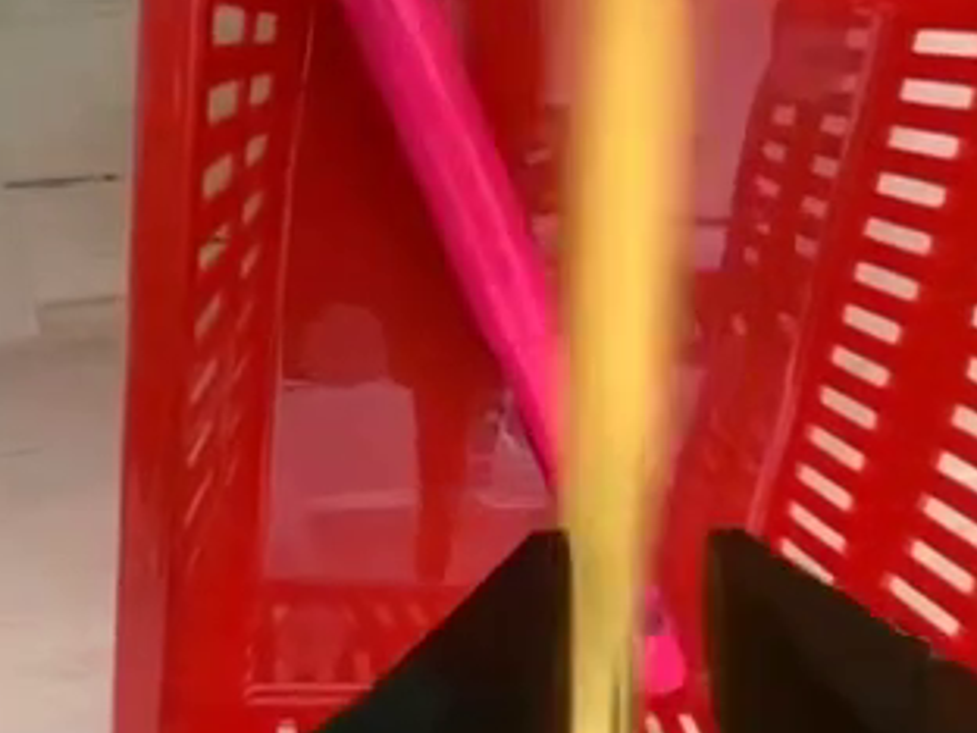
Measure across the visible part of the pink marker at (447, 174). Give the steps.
Real size ~ 1.1 cm
Edges: (420, 186), (495, 154)
Apparent size = sqrt((495 - 420)**2 + (186 - 154)**2) = 82 px
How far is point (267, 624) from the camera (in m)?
0.16
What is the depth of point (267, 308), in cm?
14.1
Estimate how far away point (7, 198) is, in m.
0.13
